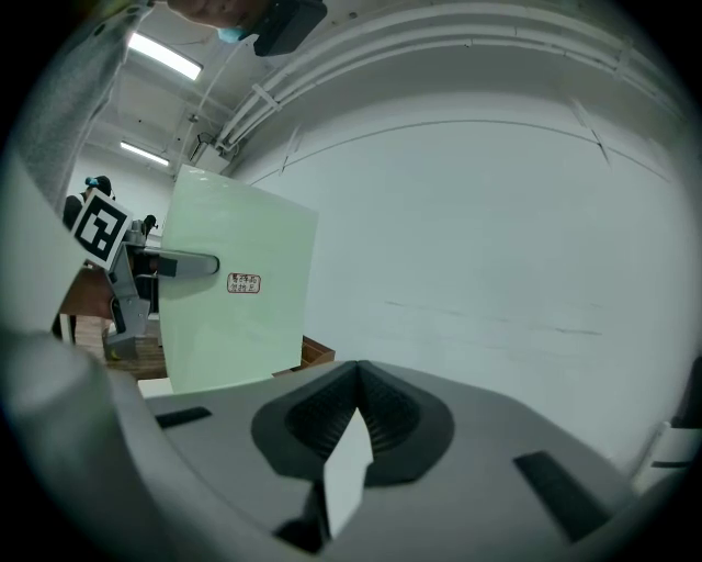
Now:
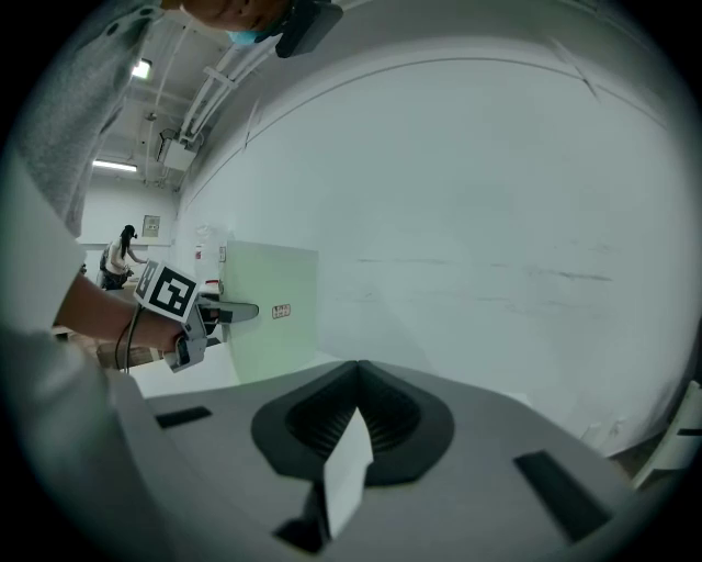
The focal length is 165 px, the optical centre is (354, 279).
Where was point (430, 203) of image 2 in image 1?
[454, 262]
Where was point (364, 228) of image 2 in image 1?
[394, 275]
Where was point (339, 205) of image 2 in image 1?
[373, 250]
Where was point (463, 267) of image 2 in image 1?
[475, 319]
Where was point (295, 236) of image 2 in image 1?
[328, 269]
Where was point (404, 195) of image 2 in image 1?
[432, 252]
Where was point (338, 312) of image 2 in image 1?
[361, 344]
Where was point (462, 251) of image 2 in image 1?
[475, 307]
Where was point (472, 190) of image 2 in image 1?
[490, 255]
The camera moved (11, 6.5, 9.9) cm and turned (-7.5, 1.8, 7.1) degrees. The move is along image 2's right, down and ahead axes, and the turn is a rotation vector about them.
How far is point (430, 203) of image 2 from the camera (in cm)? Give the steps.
Same point in image 1: (454, 262)
Lens distortion: too large to triangulate
Depth by eye ≈ 51.5 cm
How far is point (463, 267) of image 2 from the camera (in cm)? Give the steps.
Same point in image 1: (475, 319)
Lens distortion: too large to triangulate
Depth by eye ≈ 48.0 cm
